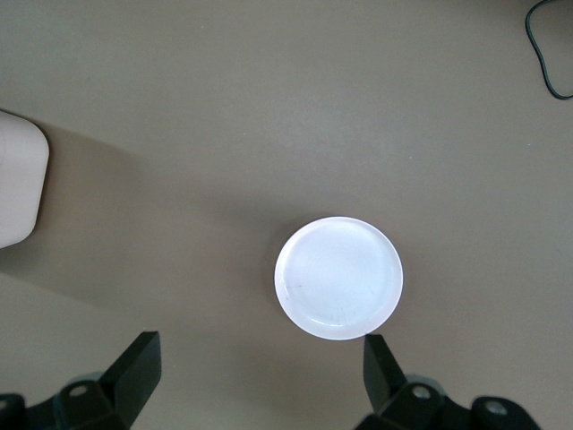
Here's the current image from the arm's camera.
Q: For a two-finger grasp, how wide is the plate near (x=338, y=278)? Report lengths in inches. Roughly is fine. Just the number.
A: 7
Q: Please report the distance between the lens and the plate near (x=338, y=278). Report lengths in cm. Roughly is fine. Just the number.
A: 51
